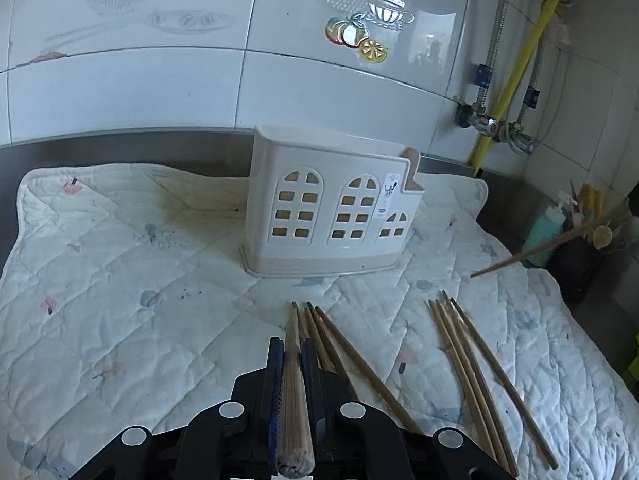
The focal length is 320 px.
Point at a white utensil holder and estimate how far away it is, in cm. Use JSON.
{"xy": [332, 212], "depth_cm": 30.3}
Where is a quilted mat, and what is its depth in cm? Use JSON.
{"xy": [110, 305], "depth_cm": 25.5}
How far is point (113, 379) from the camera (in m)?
0.199
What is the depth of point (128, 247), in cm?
32.6
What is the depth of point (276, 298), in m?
0.306
